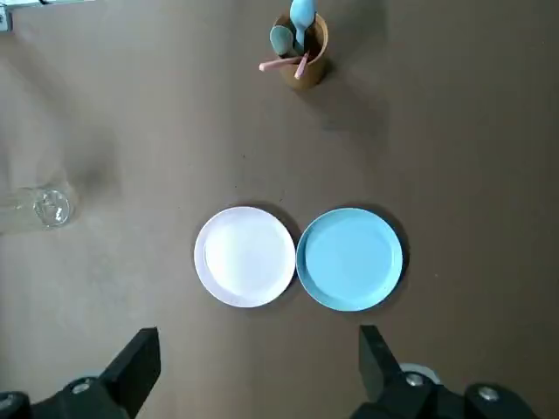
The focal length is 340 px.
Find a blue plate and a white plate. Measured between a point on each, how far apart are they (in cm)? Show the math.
Blue plate: pixel (350, 257), depth ≈ 59.9 cm
White plate: pixel (243, 249), depth ≈ 61.8 cm
Offset in the image plane ≈ 19.3 cm
Depth offset = 61.8 − 59.9 = 1.9 cm
Straight-line distance = √(offset in the image plane² + depth offset²) = √(19.3² + 1.9²) = 19.4 cm
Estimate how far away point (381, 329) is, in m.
0.611
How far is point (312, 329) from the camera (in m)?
0.624
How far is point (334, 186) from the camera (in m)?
0.595
